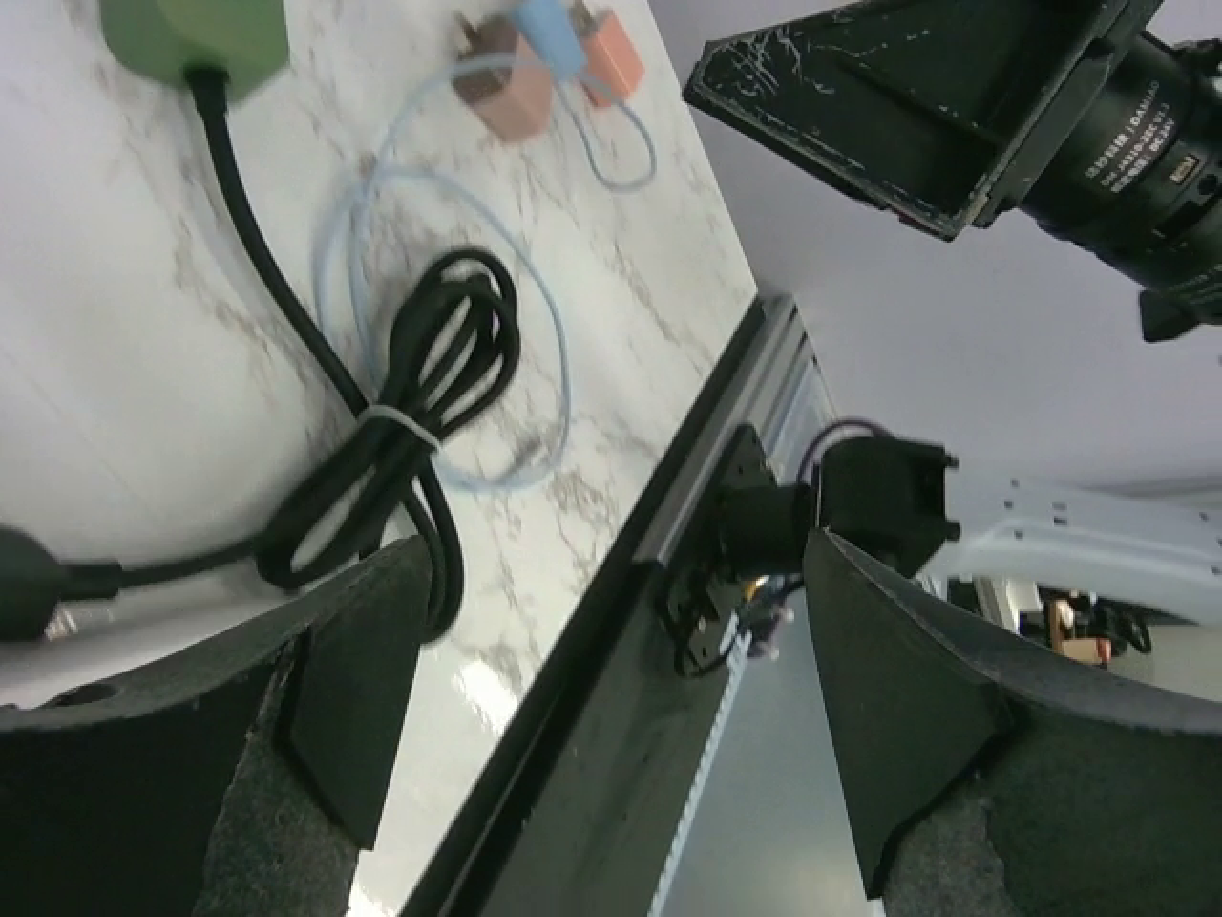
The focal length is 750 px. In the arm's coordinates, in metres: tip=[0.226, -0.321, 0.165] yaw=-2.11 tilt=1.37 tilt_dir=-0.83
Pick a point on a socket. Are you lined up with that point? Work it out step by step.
Socket: at (159, 39)
Where the gripper would land, going straight down: (217, 618)
Error right in the picture ≈ -0.062 m
Error up in the picture ≈ 0.167 m
Picture right, in the arm's axes = (cos(yaw), sin(yaw)) = (cos(-2.11), sin(-2.11)) = (-0.513, -0.858)
Picture up, in the arm's axes = (-sin(yaw), cos(yaw)) = (0.858, -0.513)
Move = error right * picture right + error up * picture up = -0.062 * (-0.513, -0.858) + 0.167 * (0.858, -0.513) = (0.175, -0.032) m
New position = tip + move = (0.226, -0.321) + (0.175, -0.032) = (0.401, -0.353) m
Distance to move = sqrt(0.175^2 + (-0.032)^2) = 0.178 m
Lined up (within 0.02 m)? 0.178 >= 0.02, so no
